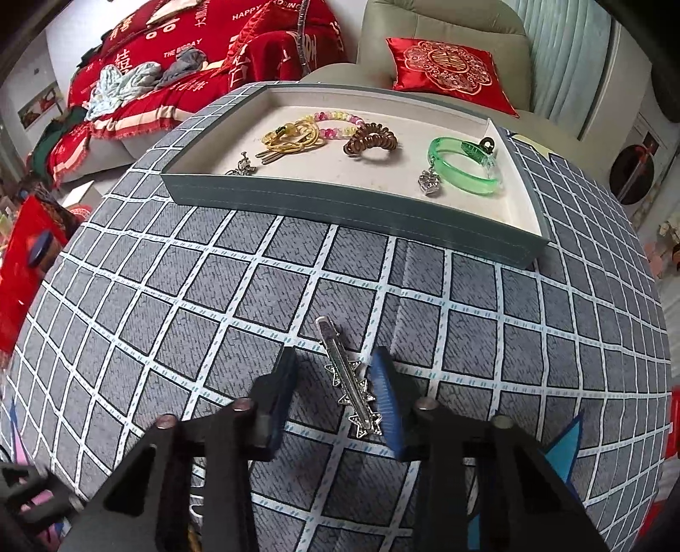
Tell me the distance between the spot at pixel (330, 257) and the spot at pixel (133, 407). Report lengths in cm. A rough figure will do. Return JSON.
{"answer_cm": 16}
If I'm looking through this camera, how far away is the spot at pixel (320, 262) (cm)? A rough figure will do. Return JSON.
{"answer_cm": 16}
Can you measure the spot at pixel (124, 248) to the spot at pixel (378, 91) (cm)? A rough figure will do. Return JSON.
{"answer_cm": 32}
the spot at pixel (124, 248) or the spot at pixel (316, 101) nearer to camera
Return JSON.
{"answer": "spot at pixel (124, 248)"}
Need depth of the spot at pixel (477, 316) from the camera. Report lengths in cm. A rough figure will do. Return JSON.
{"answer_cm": 14}
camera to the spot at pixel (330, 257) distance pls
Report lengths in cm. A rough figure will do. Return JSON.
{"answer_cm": 16}
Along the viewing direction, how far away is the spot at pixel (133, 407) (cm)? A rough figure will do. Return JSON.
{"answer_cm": 11}
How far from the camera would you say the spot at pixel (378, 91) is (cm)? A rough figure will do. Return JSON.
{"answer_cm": 24}
